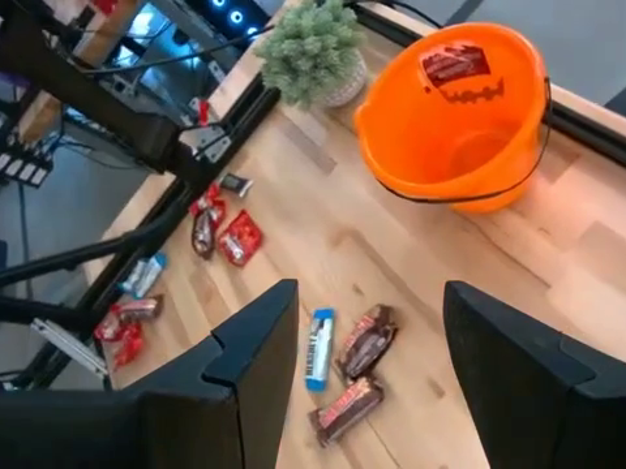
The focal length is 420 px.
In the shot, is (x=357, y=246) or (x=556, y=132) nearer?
(x=556, y=132)

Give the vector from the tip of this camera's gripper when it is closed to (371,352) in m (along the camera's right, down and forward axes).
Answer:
(0.045, 0.110, 0.350)

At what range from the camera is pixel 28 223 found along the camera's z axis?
3.471 metres

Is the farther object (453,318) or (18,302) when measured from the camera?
(18,302)

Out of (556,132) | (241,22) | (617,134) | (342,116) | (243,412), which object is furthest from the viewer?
(241,22)

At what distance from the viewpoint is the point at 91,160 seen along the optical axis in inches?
122.40

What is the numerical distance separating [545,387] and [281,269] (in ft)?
1.780

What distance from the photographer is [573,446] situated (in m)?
0.058

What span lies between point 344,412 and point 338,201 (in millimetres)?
266

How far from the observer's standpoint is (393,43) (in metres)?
0.609

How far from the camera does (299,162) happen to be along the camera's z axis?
64.8cm

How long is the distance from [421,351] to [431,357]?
0.039 ft

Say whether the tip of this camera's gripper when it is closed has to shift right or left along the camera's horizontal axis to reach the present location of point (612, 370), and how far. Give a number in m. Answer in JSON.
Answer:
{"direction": "right", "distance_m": 0.027}

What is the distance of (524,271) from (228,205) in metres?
0.478

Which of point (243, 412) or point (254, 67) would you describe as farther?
point (254, 67)

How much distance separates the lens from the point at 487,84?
16.34 inches

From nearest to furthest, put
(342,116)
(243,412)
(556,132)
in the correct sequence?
(243,412) < (556,132) < (342,116)

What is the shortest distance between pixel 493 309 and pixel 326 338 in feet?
1.425

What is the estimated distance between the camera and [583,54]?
4.168 ft

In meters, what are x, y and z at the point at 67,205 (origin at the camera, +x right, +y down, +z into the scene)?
(-1.736, -0.208, 3.116)

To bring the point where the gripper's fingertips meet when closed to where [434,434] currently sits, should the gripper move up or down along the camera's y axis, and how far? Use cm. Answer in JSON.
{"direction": "down", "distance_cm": 17.7}

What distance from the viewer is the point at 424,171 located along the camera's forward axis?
0.462 metres

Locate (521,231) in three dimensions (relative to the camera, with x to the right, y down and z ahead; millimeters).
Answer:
(211, -3, 416)

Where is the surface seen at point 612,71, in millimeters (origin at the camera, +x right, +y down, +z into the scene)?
(901, -493, 1203)

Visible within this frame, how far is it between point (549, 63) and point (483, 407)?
1.569m

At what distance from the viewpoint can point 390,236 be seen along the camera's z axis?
509mm

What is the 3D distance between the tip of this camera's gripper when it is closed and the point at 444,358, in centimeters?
35.3
